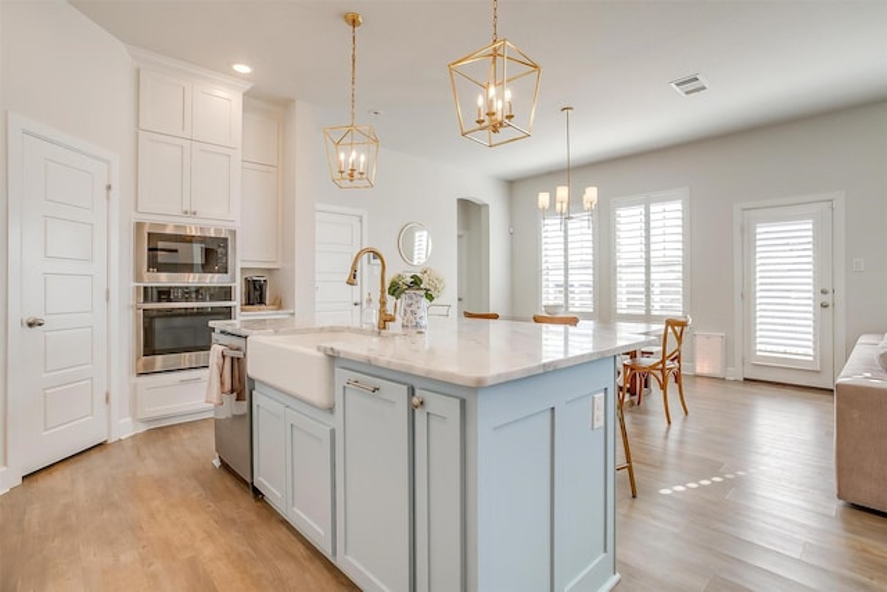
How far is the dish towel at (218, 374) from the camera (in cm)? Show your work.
Opposite edges: (222, 345), (216, 405)
Real size: about 34.5 cm
Size in the image = sqrt((222 - 216)^2 + (405 - 345)^2) = 60 px
Focal length: about 440 px
Distance from the camera = focal length * real size / size in the image = 440 * 34.5 / 60 = 253.0 cm
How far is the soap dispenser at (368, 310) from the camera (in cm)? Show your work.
Opposite edges: (369, 291), (369, 328)
Real size: about 20.2 cm
Size in the image = 328 - 291 = 37 px
Distance from the camera = focal length * real size / size in the image = 440 * 20.2 / 37 = 240.2 cm
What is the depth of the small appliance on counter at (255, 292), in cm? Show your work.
Opposite edges: (255, 275), (255, 306)
Real size: about 31.4 cm
Size in the image = 306 - 275 = 31 px
Distance from the camera = focal length * real size / size in the image = 440 * 31.4 / 31 = 445.7 cm
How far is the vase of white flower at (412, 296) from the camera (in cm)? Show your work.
Opposite edges: (422, 269), (421, 332)
Real size: about 32.7 cm
Size in the image = sqrt((422 - 421)^2 + (332 - 269)^2) = 63 px
Distance from the camera = focal length * real size / size in the image = 440 * 32.7 / 63 = 228.4 cm
